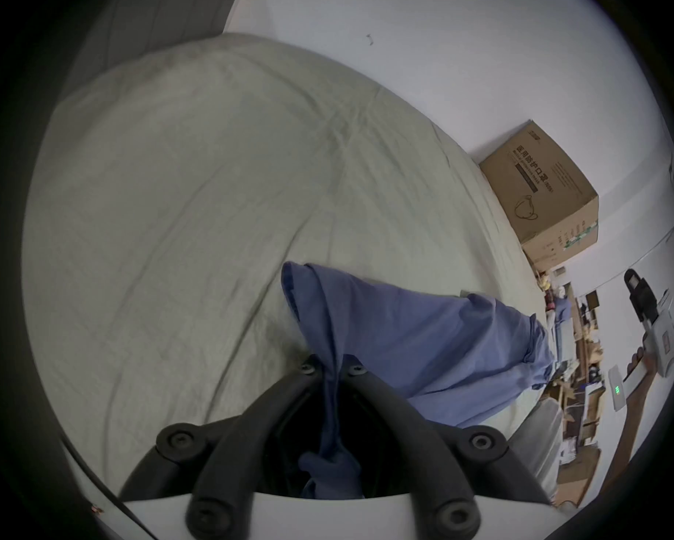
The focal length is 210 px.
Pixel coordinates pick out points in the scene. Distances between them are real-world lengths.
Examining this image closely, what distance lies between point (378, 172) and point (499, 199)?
101.0 cm

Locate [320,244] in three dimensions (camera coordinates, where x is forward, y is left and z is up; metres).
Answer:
(0.154, 0.013, 0.019)

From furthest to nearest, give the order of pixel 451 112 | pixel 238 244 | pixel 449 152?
1. pixel 451 112
2. pixel 449 152
3. pixel 238 244

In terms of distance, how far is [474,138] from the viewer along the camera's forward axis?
0.827 m

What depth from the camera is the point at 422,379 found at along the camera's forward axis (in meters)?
0.151

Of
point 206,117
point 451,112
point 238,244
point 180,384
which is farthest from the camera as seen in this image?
point 451,112

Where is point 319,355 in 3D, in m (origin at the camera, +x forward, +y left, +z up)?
(0.110, 0.010, -0.048)

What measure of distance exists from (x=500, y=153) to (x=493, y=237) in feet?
2.939

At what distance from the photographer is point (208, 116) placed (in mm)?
149

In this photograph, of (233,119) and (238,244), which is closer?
(238,244)

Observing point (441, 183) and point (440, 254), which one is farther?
point (441, 183)

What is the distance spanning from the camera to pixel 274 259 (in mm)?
132

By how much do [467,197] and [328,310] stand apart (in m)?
0.476

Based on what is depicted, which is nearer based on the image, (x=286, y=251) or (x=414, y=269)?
(x=286, y=251)

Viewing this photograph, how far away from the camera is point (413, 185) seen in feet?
0.907

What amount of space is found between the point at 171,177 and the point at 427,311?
239 millimetres

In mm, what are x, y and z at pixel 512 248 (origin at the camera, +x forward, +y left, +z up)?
(528, -581, 68)

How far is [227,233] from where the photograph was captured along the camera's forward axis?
12.2 centimetres

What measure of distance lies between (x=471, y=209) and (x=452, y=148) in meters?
0.469

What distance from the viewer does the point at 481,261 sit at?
30.6cm

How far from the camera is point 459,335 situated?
189mm

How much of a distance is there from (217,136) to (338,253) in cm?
15.7

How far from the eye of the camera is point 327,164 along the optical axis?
19.7 cm
